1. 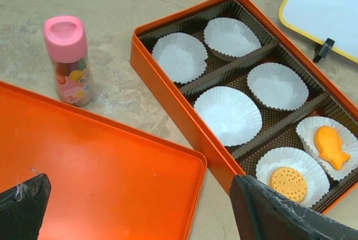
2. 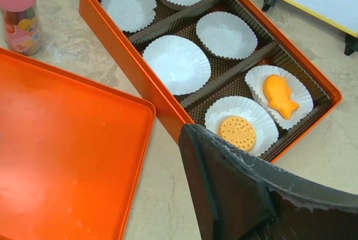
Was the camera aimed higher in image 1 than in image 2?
yes
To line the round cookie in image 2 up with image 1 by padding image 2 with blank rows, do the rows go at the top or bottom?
top
